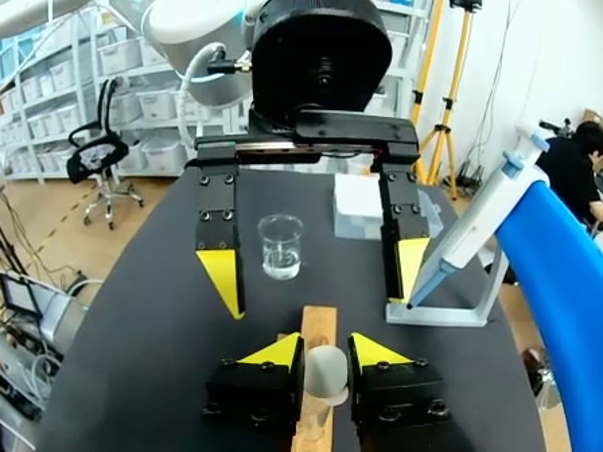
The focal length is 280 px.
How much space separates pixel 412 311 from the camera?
14.77 inches

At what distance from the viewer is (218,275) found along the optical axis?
0.445 ft

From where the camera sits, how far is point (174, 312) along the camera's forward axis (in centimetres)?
37.8

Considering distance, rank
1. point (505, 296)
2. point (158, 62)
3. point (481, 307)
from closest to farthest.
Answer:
point (481, 307) < point (505, 296) < point (158, 62)

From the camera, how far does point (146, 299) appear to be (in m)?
0.391

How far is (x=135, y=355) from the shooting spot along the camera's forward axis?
314 mm

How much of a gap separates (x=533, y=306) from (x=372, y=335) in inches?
9.50

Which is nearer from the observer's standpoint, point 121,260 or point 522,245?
point 522,245

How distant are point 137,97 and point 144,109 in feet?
0.370

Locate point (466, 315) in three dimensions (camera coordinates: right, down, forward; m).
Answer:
(0.247, 0.135, 0.362)

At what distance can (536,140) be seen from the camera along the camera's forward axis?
0.163 m

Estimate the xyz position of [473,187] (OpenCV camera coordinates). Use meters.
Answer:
(1.565, -0.366, 2.253)

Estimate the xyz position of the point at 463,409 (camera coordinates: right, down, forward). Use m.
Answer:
(0.199, 0.232, 0.258)

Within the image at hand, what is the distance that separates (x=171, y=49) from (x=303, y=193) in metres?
0.448

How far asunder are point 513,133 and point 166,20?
2.848 metres

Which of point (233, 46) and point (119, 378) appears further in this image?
point (119, 378)

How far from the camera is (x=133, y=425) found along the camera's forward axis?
0.772ft

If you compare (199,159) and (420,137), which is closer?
(199,159)

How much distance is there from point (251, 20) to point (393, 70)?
1643mm

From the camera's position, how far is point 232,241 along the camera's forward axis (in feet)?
0.453

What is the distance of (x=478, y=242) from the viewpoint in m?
0.222

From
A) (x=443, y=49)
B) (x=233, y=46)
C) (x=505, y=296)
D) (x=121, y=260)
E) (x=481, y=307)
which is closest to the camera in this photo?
(x=233, y=46)

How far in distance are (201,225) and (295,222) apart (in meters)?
0.286
